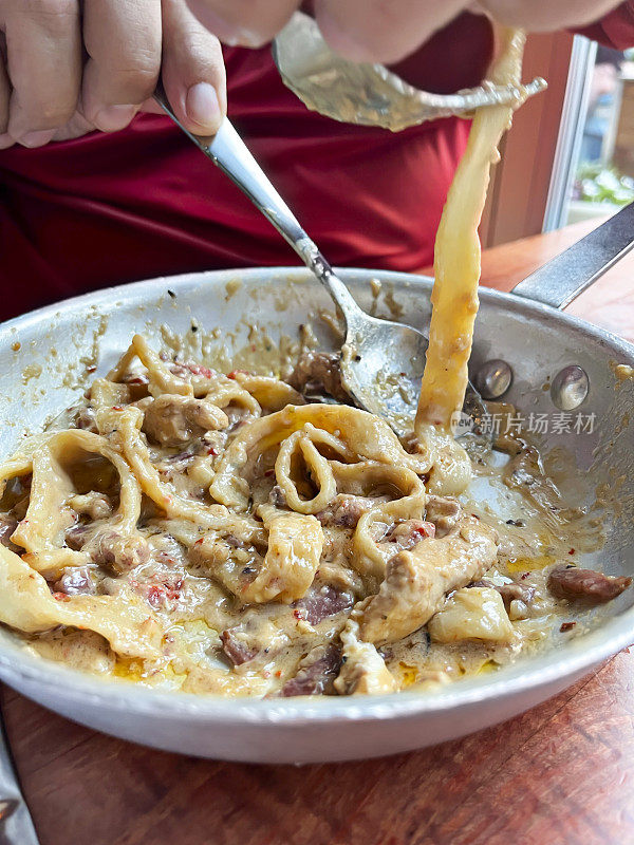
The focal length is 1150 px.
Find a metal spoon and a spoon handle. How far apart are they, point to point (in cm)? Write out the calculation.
Metal spoon: at (367, 337), depth: about 42.8 cm
Spoon handle: at (266, 201), depth: about 40.7 cm
Offset across the image: about 5.9 cm
Depth offset = 42.8 - 40.7 = 2.1 cm
Distance = sqrt(offset across the image^2 + depth offset^2) = sqrt(5.9^2 + 2.1^2) = 6.3 cm
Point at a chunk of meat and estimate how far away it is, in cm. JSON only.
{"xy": [427, 580], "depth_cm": 32.4}
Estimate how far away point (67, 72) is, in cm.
36.8
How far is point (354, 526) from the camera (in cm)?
36.2
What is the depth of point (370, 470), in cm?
38.0
